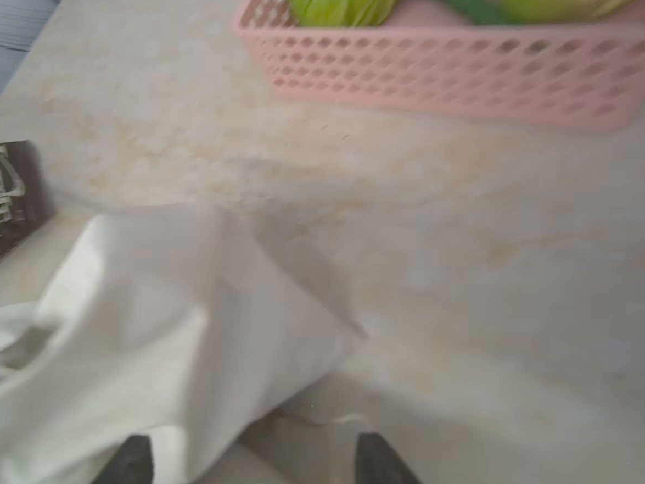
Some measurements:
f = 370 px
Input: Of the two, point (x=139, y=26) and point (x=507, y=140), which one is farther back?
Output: Probably point (x=139, y=26).
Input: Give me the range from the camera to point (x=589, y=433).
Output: About 22.5 centimetres.
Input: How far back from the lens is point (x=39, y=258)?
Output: 36.1 centimetres, roughly.
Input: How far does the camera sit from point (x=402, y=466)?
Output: Approximately 8.7 centimetres.
